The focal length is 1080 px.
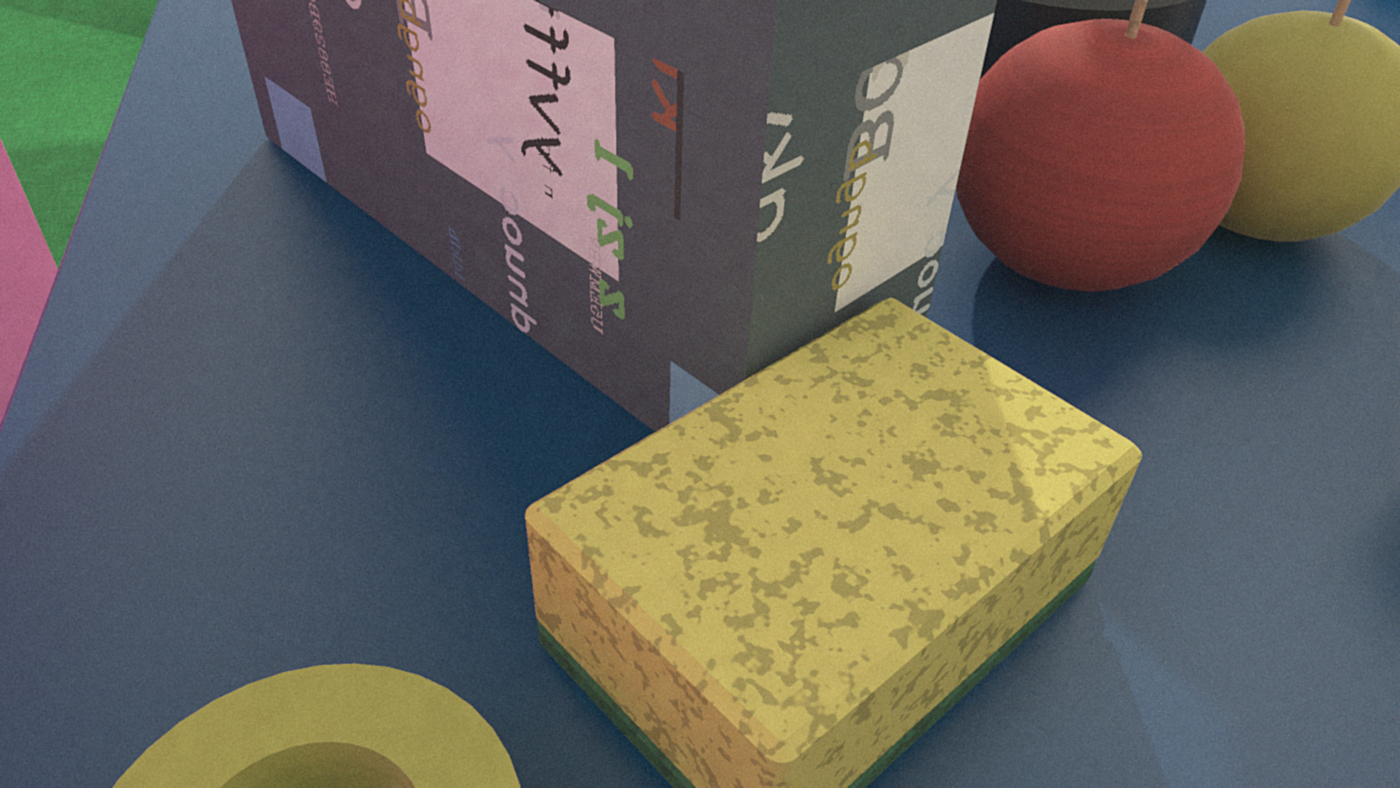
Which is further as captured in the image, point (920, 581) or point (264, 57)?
point (264, 57)

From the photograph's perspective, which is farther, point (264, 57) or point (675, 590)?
point (264, 57)

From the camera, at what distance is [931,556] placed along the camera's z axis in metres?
0.16

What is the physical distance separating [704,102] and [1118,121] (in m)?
0.11

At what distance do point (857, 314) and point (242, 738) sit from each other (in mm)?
131

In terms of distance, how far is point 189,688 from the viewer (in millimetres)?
179

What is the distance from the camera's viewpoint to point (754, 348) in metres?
0.19

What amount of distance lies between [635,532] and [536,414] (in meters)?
0.08

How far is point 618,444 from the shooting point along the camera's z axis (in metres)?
0.23

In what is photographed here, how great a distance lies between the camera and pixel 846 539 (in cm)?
16.2

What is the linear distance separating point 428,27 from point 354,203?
0.270ft

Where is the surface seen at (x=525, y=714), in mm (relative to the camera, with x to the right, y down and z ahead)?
(-29, 53, 177)

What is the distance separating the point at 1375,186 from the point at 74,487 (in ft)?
0.98

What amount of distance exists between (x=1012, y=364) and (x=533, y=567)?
130mm

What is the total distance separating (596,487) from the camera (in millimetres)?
168

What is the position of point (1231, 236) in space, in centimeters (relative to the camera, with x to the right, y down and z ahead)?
(14.5, -4.3, 29.4)

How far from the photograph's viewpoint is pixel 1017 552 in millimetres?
162

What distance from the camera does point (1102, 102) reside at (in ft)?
0.76

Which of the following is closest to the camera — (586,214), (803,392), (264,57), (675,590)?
(675,590)

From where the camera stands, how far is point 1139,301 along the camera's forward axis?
0.885 feet

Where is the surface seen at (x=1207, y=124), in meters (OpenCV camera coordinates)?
(0.109, -0.058, 0.232)

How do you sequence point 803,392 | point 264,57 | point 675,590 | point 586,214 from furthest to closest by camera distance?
1. point 264,57
2. point 586,214
3. point 803,392
4. point 675,590
